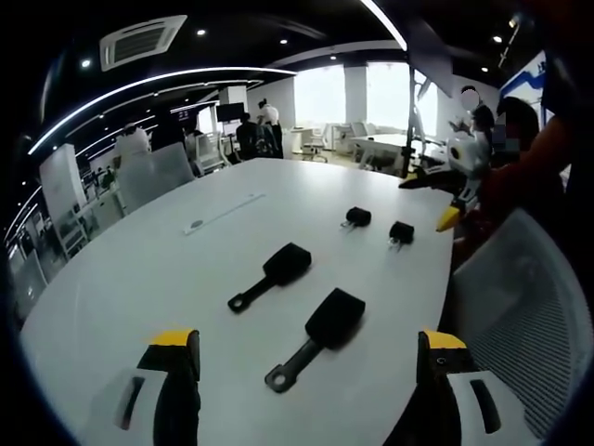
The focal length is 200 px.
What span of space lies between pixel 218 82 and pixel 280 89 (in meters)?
1.963

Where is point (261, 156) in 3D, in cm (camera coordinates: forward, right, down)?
(298.5, -75.3, -135.3)

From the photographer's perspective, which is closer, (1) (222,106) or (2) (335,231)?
(2) (335,231)

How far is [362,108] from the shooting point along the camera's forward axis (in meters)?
3.906

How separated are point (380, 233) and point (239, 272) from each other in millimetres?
304

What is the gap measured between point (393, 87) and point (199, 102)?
6224mm

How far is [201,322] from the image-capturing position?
24.9 cm

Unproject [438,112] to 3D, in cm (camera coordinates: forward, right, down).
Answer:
(285.1, 281.2, -268.6)

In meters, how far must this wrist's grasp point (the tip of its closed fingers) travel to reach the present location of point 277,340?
0.142

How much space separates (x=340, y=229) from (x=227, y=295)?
0.271 m

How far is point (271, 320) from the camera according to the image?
0.841ft

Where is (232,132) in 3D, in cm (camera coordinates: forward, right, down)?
(349.6, -156.7, -223.6)

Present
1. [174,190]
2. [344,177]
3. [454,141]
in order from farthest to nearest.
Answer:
[174,190] > [344,177] > [454,141]

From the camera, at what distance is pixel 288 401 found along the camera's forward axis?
0.161 metres

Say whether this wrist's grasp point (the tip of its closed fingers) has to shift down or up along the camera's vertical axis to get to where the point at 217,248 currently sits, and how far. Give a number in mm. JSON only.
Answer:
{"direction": "up", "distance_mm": 37}

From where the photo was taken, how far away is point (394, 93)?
10.674 ft

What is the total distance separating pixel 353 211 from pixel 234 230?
0.951 feet

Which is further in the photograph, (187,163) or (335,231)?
(187,163)

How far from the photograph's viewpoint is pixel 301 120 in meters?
4.951

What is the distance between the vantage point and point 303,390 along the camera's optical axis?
0.172 meters

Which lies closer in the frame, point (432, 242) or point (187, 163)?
point (432, 242)

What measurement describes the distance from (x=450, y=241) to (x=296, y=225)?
37.3 centimetres

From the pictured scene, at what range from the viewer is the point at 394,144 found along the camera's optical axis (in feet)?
5.693

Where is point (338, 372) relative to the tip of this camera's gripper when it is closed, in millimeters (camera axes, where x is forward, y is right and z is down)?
(74, 33, 97)

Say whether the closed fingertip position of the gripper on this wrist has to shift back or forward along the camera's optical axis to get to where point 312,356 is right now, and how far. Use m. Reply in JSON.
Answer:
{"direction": "forward", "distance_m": 0.092}

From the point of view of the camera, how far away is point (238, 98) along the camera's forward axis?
4.851 metres

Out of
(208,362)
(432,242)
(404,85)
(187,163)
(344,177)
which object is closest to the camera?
(208,362)
